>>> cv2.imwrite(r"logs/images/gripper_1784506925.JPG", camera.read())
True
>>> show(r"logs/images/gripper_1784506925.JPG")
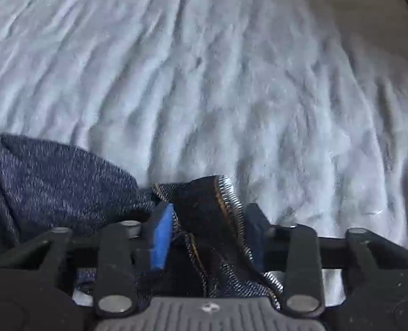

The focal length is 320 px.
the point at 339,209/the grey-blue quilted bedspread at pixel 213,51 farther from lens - The grey-blue quilted bedspread at pixel 213,51
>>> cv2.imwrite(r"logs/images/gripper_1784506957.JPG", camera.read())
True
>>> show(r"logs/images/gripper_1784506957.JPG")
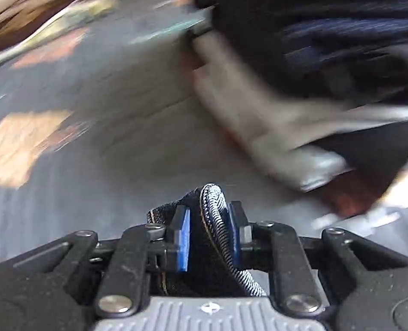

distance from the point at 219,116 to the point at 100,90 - 26.2 centimeters
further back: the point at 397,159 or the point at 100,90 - The point at 100,90
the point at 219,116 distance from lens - 40.1 centimeters
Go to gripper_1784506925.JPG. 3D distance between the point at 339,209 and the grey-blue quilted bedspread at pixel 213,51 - 14.8 centimeters
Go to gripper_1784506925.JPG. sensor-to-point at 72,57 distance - 23.2 centimeters
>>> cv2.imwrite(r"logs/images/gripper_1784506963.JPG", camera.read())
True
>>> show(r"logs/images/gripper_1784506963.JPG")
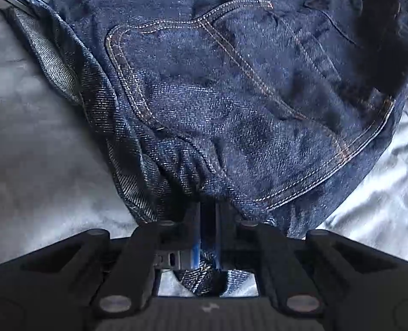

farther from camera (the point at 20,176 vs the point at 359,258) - The point at 20,176
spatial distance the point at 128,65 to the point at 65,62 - 4.3 centimeters
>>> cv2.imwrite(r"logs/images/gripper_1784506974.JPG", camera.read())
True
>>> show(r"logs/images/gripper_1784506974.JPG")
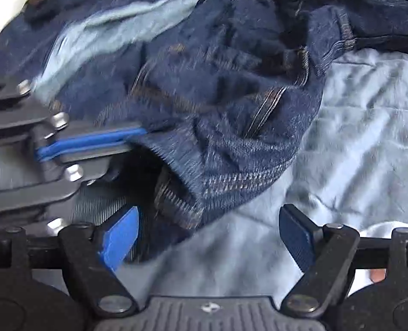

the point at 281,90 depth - 24.3 centimeters
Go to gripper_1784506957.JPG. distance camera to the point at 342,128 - 25.2 centimeters
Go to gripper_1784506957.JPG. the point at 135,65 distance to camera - 59.7 centimeters
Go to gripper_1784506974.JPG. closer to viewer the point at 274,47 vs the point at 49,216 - The point at 49,216
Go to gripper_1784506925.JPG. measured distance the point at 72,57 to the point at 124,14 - 6.6 centimeters
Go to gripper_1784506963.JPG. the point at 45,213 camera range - 15.1 centimeters
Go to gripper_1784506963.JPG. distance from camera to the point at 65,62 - 19.3 centimeters
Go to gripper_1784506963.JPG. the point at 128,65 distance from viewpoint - 20.7 centimeters
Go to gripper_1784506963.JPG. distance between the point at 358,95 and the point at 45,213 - 25.4 centimeters
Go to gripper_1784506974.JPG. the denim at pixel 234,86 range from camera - 30.2 centimeters
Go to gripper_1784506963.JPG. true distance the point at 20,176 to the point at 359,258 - 16.3 centimeters
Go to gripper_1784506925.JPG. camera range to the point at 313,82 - 22.3 centimeters
